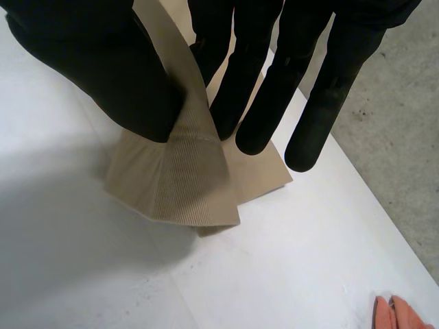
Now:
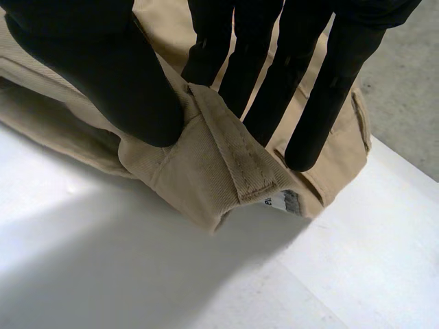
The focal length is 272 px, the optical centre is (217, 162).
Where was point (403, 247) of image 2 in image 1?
[327, 289]
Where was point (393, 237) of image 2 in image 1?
[321, 276]
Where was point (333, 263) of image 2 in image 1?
[238, 291]
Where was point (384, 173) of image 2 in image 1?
[344, 206]
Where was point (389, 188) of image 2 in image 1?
[343, 223]
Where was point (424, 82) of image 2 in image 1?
[417, 127]
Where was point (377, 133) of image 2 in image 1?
[357, 164]
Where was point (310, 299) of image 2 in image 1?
[190, 326]
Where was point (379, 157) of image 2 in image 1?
[348, 188]
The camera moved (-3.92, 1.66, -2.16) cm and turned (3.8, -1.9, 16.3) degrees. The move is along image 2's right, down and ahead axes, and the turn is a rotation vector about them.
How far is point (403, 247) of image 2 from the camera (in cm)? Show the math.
Same point in image 1: (327, 289)
Lens distortion: small
Corrected for the turn = (327, 289) rotated by (-3.8, 1.9, -16.3) degrees = (377, 274)
Parallax in y = 274 - 247 = 27 px
Pixels from centre = 274 - 162 = 112 px
Depth = (focal length * move down - pixels from centre * move ahead) / parallax = (272 * 1.66 - 112 * (-2.16)) / 27 = (451.52 - (-241.92)) / 27 = 693.44 / 27 = 25.7 cm
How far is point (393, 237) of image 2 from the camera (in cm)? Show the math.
Same point in image 1: (321, 276)
Lens distortion: small
Corrected for the turn = (321, 276) rotated by (-3.8, 1.9, -16.3) degrees = (366, 263)
Parallax in x = 366 - 393 = -27 px
Pixels from centre = 366 - 217 = 149 px
Depth = (focal length * move right - pixels from centre * move ahead) / parallax = (272 * (-3.92) - 149 * (-2.16)) / (-27) = (-1066.24 - (-321.84)) / (-27) = -744.4 / (-27) = 27.6 cm
